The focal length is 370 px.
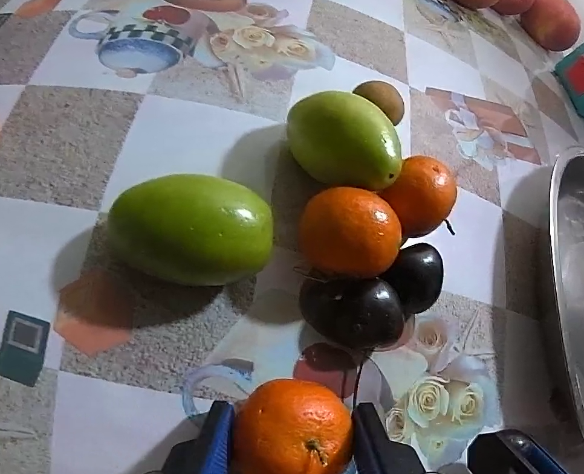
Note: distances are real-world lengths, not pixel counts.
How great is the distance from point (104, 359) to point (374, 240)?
10.3 cm

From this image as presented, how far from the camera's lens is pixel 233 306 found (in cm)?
13.5

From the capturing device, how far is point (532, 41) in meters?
0.334

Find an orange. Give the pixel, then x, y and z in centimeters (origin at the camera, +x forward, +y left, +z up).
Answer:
(292,446), at (9.3, 0.0, -5.9)

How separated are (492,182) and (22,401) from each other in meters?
0.261

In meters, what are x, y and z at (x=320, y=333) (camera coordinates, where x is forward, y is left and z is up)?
(0.141, -0.011, -0.037)

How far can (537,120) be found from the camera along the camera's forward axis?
25.1 cm

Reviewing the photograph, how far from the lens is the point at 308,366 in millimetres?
134

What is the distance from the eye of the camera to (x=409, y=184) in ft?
0.460

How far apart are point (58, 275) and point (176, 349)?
54 mm

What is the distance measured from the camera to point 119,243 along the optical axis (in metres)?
0.112

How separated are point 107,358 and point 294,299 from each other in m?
0.074

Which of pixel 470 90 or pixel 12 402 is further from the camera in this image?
pixel 470 90

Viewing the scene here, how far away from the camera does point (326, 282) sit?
0.140 m

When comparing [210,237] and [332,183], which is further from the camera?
[332,183]

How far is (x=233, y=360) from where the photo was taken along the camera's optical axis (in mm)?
127

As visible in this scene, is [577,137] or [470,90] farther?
[577,137]

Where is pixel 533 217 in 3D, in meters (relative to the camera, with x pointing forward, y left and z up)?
(0.208, -0.158, 0.021)
